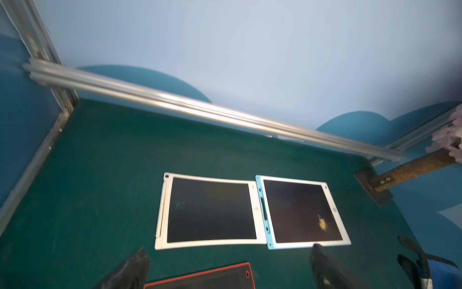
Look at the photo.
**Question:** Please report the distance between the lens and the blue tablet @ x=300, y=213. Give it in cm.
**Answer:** 46.3cm

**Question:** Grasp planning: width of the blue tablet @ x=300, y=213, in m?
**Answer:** 0.184m

